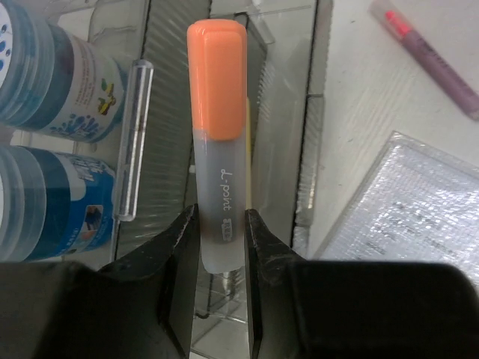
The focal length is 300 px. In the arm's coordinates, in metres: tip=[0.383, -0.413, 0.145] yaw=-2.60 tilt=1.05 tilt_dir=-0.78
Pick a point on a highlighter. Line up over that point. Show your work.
Highlighter: pixel (217, 41)
Spot straight below the gripper: (223, 215)
Offset right in the picture ≈ 0.020 m (measured in the arm's xy plane; from this camera angle, the point appears left of the landing spot)
Offset up in the picture ≈ 0.063 m
Picture right, in the arm's axes = (cos(yaw), sin(yaw)) = (cos(-2.60), sin(-2.60)) = (-0.857, -0.516)
Picture up, in the arm's axes = (-sin(yaw), cos(yaw)) = (0.516, -0.857)
Move = offset right × picture right + offset up × picture up = 0.020 × (-0.857, -0.516) + 0.063 × (0.516, -0.857) = (0.015, -0.064) m
New position = tip + move = (0.383, -0.413) + (0.015, -0.064) = (0.398, -0.477) m
Distance to move = √(0.015² + (-0.064)²) = 0.066 m
Already lined up (within 0.02 m)? 0.066 ≥ 0.02, so no
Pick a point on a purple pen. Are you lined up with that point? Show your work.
Purple pen: pixel (454, 86)
Spot straight below the gripper: (223, 215)
Offset right in the picture ≈ 0.131 m
Offset up in the picture ≈ 0.093 m
Picture right, in the arm's axes = (cos(yaw), sin(yaw)) = (cos(-2.60), sin(-2.60)) = (-0.857, -0.516)
Picture up, in the arm's axes = (-sin(yaw), cos(yaw)) = (0.516, -0.857)
Move = offset right × picture right + offset up × picture up = 0.131 × (-0.857, -0.516) + 0.093 × (0.516, -0.857) = (-0.064, -0.147) m
New position = tip + move = (0.383, -0.413) + (-0.064, -0.147) = (0.319, -0.560) m
Distance to move = √((-0.064)² + (-0.147)²) = 0.160 m
Lined up (within 0.02 m)? 0.160 ≥ 0.02, so no
